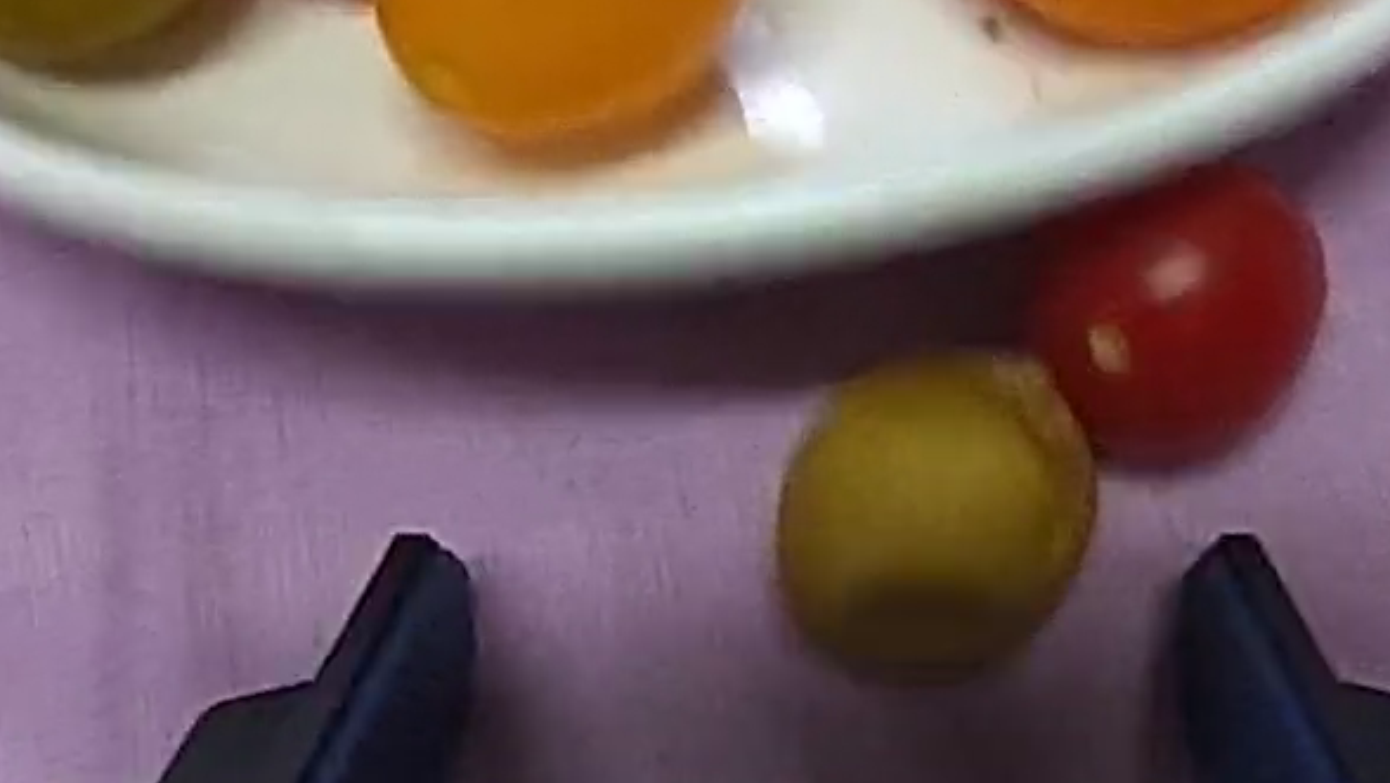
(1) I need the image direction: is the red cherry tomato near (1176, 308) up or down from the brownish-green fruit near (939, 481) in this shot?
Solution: up
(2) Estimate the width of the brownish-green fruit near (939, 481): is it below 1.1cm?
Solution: nope
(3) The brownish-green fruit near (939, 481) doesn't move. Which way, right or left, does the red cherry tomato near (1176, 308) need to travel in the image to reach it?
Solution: left
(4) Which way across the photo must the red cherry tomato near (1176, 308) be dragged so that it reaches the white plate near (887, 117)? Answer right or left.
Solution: left
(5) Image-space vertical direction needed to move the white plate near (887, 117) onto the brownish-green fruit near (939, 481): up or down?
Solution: down
